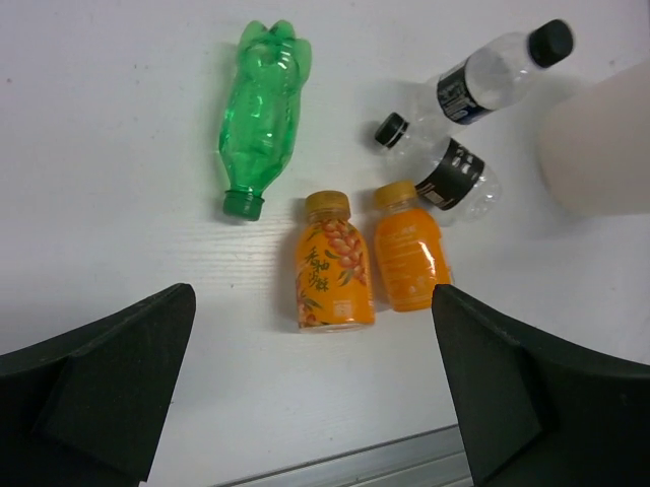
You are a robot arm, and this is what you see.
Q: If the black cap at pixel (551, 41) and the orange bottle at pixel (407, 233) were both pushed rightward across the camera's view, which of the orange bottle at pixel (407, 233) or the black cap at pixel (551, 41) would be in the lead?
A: the black cap
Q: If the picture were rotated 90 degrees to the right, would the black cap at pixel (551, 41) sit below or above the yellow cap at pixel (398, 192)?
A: below
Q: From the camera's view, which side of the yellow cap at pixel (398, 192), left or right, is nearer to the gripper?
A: left
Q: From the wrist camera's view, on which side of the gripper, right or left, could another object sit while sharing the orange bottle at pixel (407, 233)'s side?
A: right
